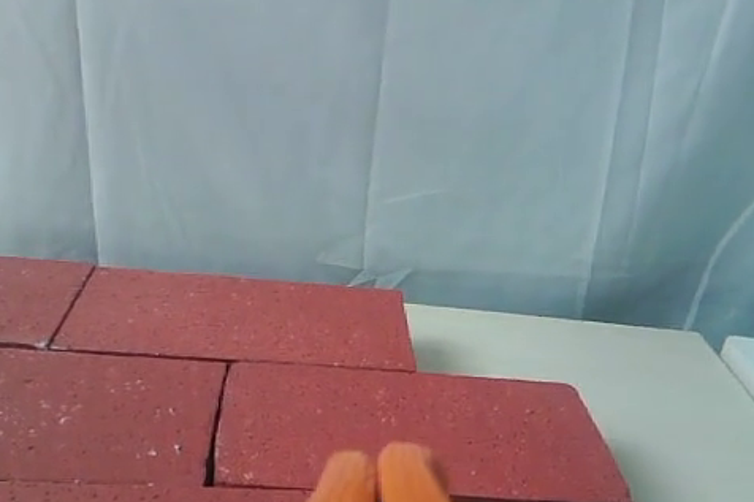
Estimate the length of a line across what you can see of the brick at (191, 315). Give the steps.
True size ≈ 23.4 cm
Endpoints: (74, 307), (408, 331)
Apparent size = sqrt((408 - 74)^2 + (331 - 307)^2) = 335 px
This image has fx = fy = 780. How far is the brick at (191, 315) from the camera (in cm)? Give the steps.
Distance = focal length * true size / apparent size = 780 * 23.4 / 335 = 54.5 cm
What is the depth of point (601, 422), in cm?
59.1
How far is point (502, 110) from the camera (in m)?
0.688
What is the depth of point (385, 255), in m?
0.749
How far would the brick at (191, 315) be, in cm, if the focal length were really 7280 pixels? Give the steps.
Distance = focal length * true size / apparent size = 7280 * 23.4 / 335 = 508.5 cm
